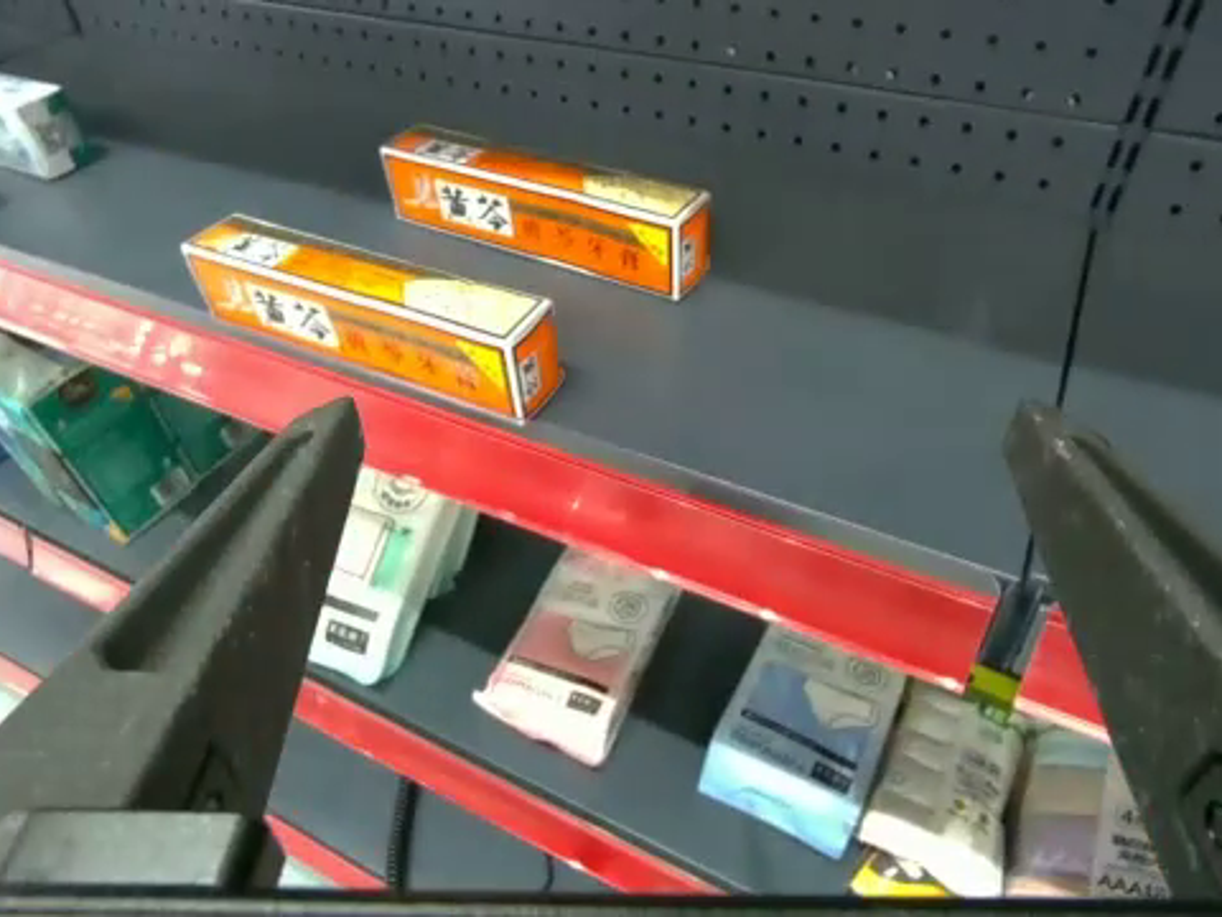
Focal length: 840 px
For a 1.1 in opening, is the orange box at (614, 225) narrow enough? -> no
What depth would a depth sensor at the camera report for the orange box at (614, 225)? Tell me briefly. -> Looks like 16.4 in.
